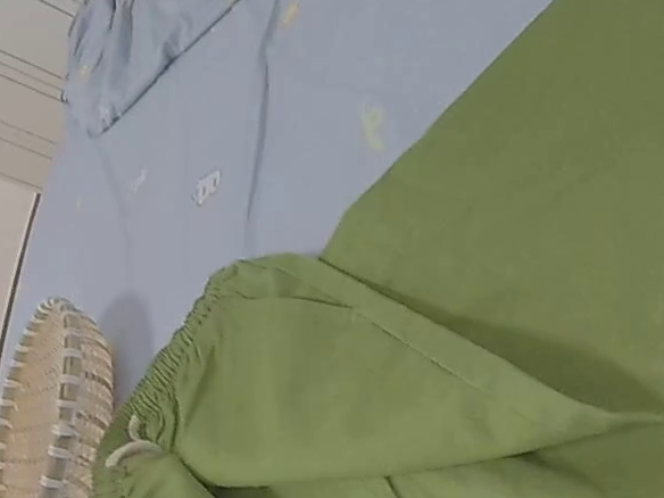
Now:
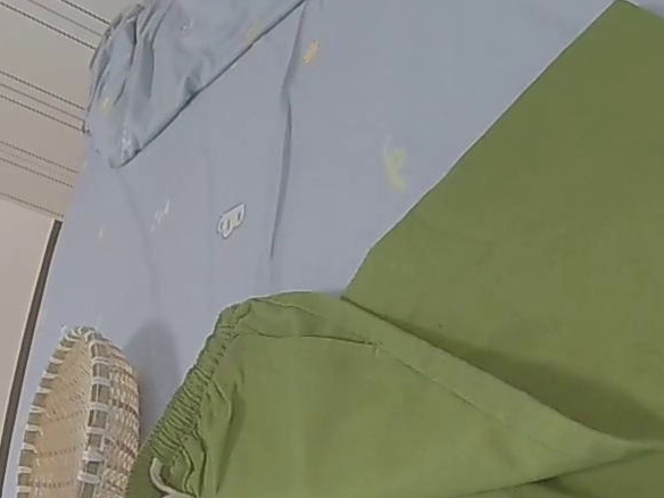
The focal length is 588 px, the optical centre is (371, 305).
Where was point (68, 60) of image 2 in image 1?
[49, 29]
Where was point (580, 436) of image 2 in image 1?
[562, 406]
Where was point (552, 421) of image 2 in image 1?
[532, 390]
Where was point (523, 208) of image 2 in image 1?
[506, 167]
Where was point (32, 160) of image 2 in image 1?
[13, 132]
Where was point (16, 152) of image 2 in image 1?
out of view
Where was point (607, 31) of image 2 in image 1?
out of view
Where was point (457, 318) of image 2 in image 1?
[435, 282]
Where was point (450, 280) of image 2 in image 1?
[428, 242]
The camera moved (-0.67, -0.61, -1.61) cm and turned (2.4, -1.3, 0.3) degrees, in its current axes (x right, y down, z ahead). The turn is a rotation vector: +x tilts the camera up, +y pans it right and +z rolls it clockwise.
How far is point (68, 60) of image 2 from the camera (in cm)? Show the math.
In image 1: (49, 29)
Lens distortion: too large to triangulate
Depth by eye ≈ 147.7 cm
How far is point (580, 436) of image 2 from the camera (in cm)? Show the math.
In image 1: (562, 406)
Lens distortion: too large to triangulate
Depth by eye ≈ 22.4 cm
